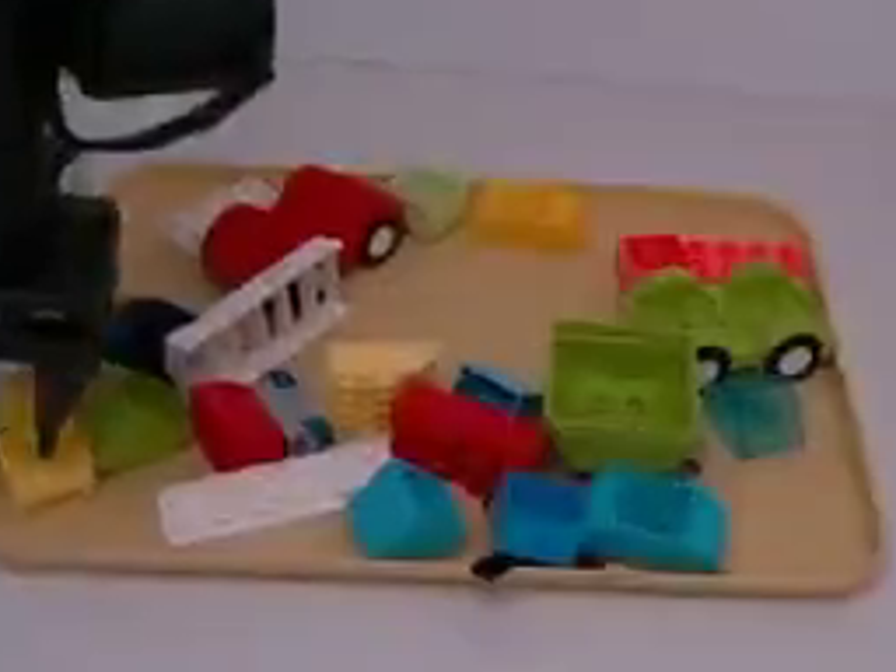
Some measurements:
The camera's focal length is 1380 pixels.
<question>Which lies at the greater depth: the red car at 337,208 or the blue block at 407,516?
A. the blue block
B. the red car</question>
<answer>B</answer>
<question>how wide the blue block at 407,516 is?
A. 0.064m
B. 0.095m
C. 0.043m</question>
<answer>C</answer>
